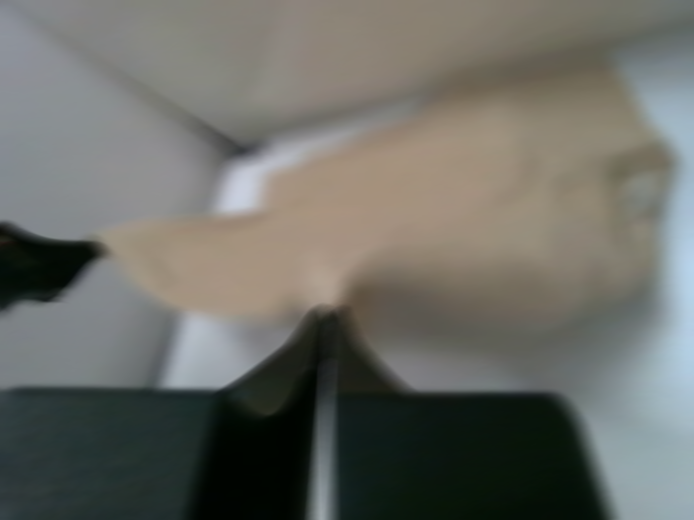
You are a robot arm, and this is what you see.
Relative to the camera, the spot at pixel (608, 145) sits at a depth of 16.9 inches.
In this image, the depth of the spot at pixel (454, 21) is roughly 20.4 inches.
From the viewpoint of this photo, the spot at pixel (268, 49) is 25.0 inches away.
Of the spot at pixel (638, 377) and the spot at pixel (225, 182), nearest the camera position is the spot at pixel (638, 377).
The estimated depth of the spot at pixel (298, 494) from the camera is 2.9 inches.
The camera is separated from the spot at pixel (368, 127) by 27.2 inches.
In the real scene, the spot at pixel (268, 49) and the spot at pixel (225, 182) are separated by 13.3 inches, point to point.
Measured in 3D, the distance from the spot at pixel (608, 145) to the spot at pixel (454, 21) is 9.4 inches.
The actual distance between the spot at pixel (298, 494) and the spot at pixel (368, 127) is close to 26.6 inches.
